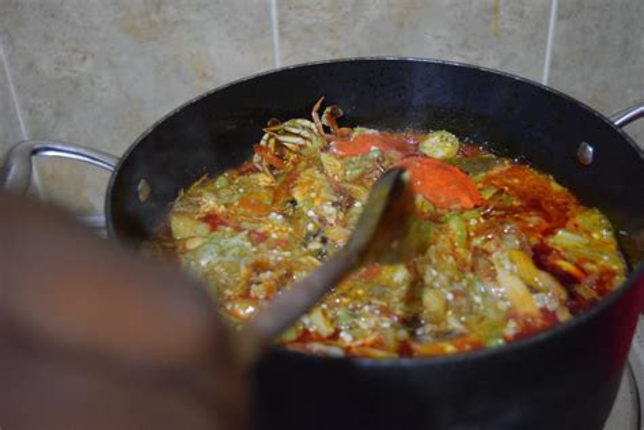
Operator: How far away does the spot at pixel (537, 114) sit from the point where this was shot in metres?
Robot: Close to 0.909m.
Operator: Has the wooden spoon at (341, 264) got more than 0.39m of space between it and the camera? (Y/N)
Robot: Y
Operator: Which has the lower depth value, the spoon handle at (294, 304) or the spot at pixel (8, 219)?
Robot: The closer one is the spot at pixel (8, 219).
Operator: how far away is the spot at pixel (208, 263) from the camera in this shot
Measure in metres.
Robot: Looks like 0.835m.
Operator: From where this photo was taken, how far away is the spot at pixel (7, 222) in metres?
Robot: It's 0.509m away.
